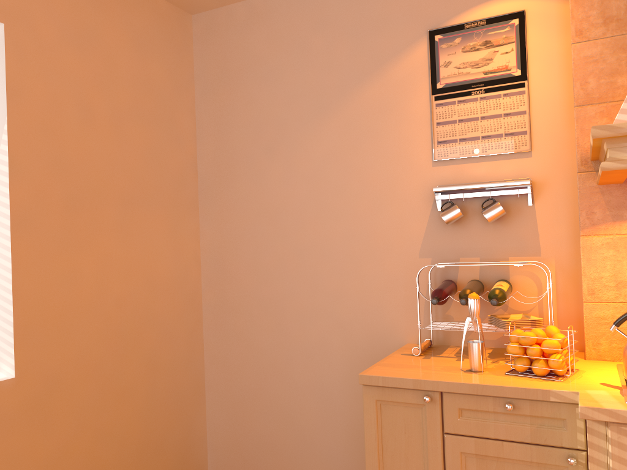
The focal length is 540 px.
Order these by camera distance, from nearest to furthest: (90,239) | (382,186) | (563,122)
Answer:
(563,122) < (90,239) < (382,186)

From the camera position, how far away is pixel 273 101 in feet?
9.44

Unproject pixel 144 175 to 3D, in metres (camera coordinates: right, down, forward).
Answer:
(-0.85, -0.30, 2.73)

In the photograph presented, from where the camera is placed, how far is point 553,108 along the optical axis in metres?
2.27

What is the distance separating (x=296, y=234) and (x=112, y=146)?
3.22ft

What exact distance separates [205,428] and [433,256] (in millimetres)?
1633

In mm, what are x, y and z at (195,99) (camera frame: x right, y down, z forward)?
(-674, -776, 3107)

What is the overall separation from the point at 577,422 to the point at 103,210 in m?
2.07

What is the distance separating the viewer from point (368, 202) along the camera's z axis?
2638mm

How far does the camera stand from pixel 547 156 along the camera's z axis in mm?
2282

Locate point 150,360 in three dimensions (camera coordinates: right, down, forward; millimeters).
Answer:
(-814, 625, 2710)

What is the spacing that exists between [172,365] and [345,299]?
98 cm

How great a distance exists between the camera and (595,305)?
2070 millimetres

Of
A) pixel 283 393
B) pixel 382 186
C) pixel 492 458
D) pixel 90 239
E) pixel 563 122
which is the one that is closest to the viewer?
pixel 492 458

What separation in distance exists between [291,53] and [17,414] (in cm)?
206

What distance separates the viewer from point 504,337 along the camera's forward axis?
2.36 meters

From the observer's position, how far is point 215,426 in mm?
3056

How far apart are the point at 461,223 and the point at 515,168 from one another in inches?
12.8

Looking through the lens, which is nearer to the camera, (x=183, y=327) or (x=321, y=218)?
(x=321, y=218)

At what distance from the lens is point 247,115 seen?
2.95 metres

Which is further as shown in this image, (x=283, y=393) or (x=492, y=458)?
(x=283, y=393)

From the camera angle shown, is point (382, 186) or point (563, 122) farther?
point (382, 186)

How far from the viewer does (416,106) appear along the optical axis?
2531mm
